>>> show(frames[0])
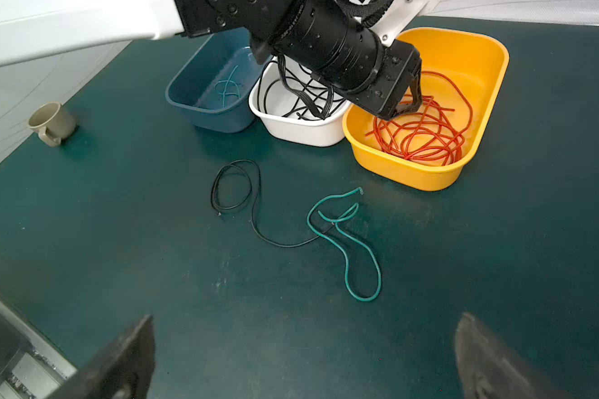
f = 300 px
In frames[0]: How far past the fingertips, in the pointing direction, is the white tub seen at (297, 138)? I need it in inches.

About 14.2 inches.

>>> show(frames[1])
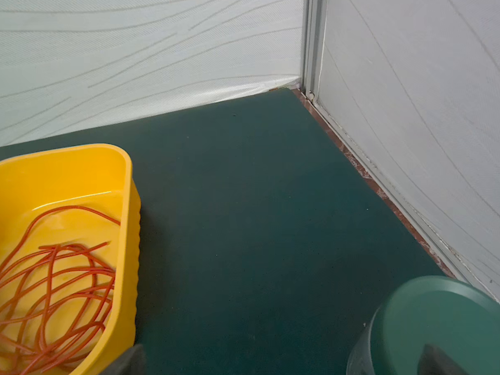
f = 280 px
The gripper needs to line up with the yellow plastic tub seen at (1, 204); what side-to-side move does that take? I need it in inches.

11.9 inches to the left.

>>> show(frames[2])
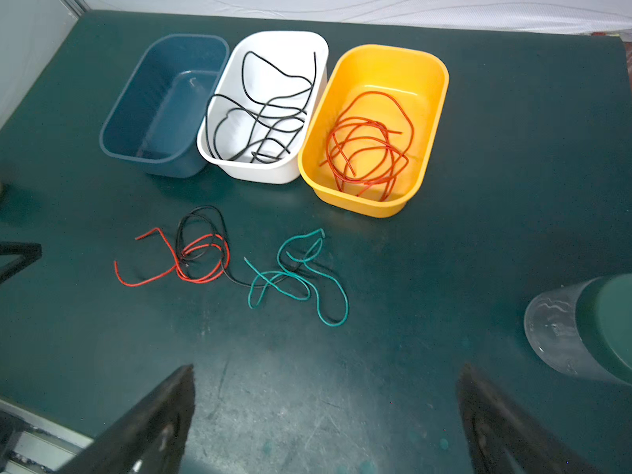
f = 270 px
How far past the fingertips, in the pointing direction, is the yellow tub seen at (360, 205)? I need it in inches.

About 10.1 inches.

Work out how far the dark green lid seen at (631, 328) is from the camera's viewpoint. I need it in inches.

About 8.1 inches.

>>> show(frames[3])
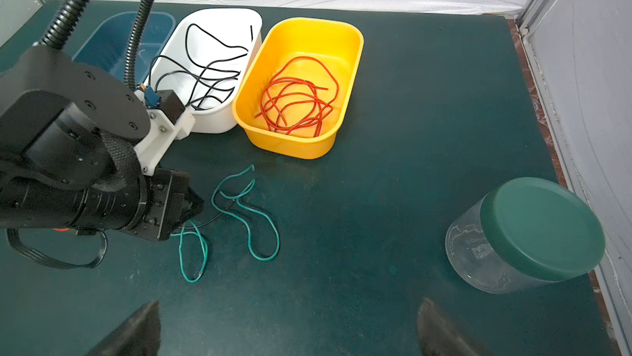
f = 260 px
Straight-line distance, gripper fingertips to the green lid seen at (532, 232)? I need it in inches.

About 9.2 inches.

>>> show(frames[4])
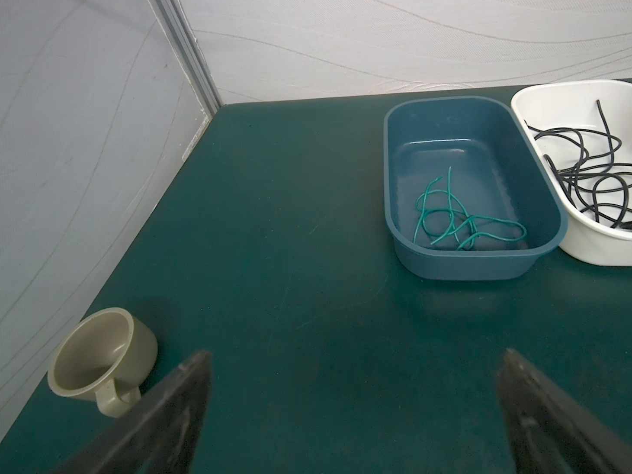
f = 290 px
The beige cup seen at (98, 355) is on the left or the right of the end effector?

Left.

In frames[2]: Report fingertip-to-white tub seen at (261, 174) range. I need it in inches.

About 12.9 inches.

